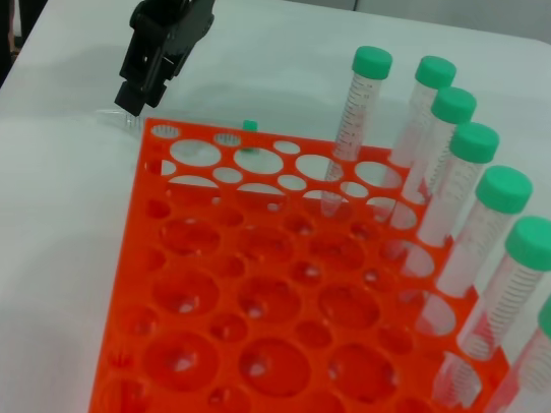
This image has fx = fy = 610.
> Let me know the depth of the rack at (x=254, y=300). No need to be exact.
29 centimeters.
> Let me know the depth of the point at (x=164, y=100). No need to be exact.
51 centimeters.
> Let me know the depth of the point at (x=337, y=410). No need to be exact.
24 centimeters.
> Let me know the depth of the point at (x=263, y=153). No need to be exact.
39 centimeters.
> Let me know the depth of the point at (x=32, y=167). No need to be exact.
41 centimeters.
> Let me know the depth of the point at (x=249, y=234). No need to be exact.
32 centimeters.
